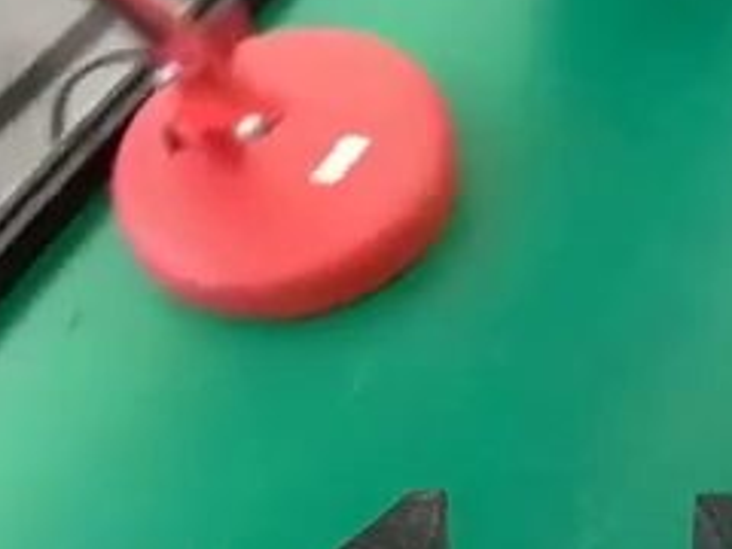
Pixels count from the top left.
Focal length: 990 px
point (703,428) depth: 13.6 inches.
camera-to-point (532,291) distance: 15.6 inches.
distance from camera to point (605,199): 16.4 inches.
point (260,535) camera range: 14.0 inches.
